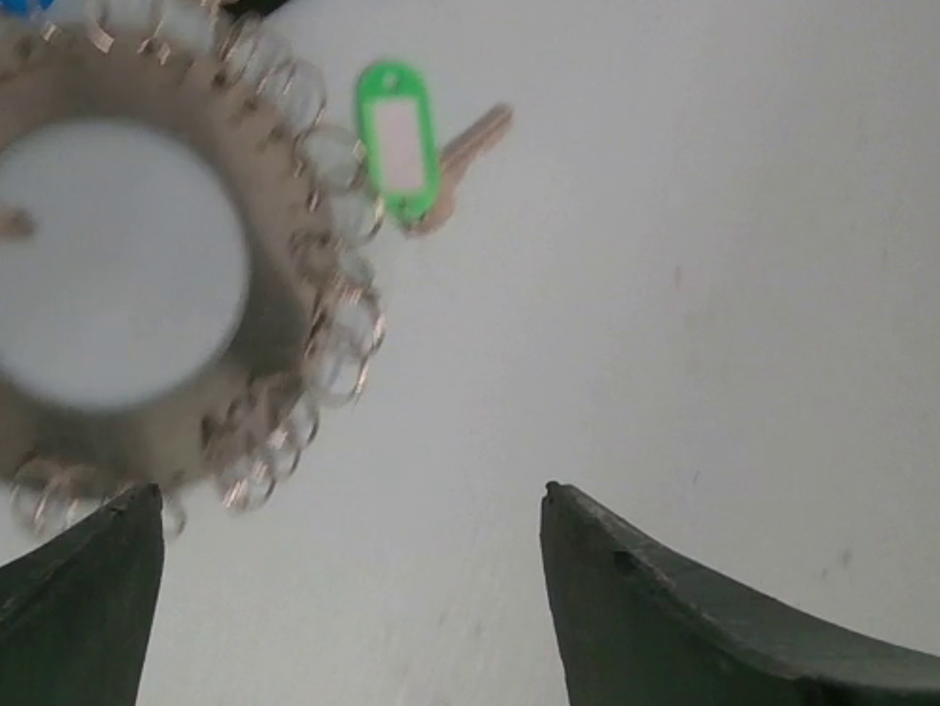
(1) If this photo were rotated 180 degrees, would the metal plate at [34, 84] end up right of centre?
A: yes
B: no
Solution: A
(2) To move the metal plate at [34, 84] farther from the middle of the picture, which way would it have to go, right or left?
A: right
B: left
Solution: B
